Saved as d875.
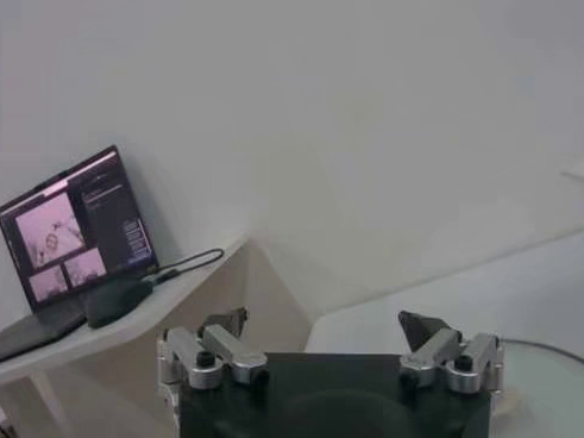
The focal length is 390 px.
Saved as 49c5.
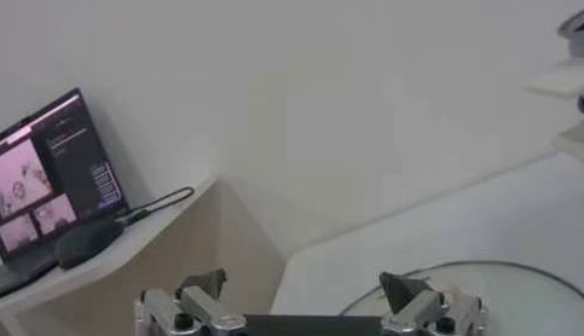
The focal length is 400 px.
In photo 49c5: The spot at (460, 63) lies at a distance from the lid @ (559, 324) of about 0.418m.
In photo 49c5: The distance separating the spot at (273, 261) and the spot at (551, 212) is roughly 0.476m.
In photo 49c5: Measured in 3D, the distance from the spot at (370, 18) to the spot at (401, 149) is 0.218m.
